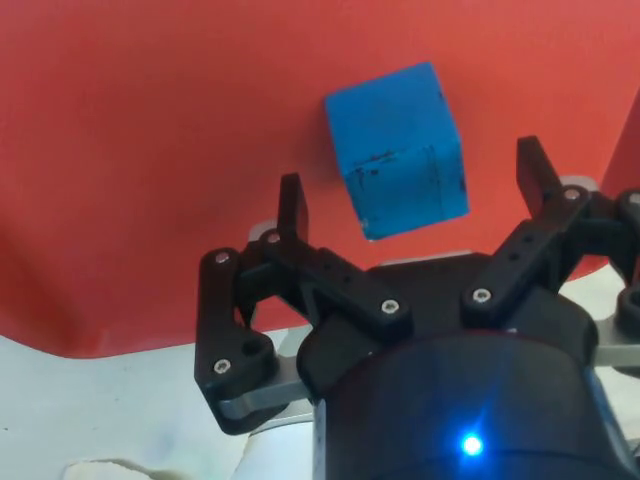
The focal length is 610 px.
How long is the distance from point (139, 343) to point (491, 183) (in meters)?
0.241

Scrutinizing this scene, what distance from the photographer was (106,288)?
35.1 centimetres

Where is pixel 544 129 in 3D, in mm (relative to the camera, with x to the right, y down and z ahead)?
(108, -59, 299)

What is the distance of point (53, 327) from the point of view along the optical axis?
0.348m

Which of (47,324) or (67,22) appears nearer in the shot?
(67,22)

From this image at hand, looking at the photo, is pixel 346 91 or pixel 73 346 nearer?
pixel 346 91

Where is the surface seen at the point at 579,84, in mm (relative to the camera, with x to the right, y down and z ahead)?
(117, -76, 279)

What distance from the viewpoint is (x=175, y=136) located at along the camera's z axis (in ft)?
0.889

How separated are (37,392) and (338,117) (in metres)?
0.327

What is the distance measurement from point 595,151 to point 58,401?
39.9cm

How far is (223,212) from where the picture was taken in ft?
1.031

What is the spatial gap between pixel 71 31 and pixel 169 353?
0.252 m

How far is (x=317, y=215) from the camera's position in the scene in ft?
1.065

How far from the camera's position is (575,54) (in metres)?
0.265

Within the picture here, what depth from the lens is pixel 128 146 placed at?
0.892ft

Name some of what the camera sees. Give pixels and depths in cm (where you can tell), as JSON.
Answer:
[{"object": "tray", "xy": [149, 149], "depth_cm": 27.5}, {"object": "large blue block", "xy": [398, 149]}]

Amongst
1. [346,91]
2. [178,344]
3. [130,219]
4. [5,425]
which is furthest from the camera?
[5,425]

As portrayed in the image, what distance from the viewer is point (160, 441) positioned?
537mm
